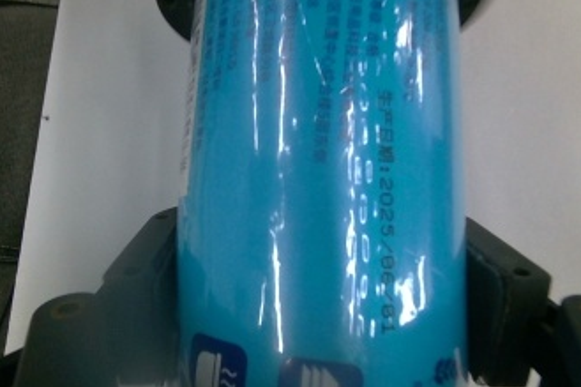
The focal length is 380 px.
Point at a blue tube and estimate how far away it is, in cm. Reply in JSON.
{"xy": [322, 209], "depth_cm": 6.1}
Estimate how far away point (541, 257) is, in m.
0.160
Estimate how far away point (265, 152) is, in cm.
6.3
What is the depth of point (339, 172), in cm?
6.2
